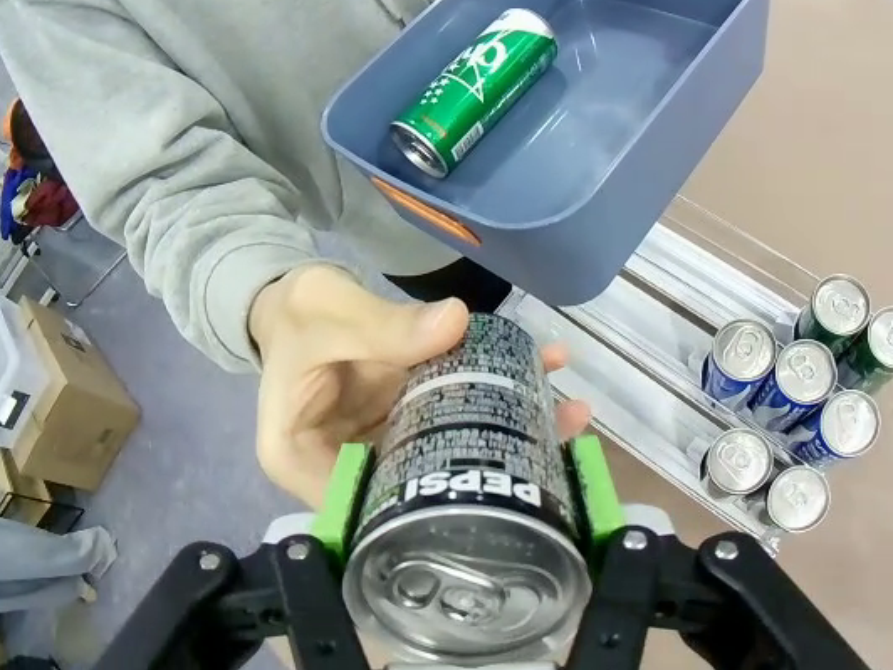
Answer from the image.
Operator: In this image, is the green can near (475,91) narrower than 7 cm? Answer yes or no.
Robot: Yes
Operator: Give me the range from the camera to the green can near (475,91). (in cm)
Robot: Close to 38.5 cm.
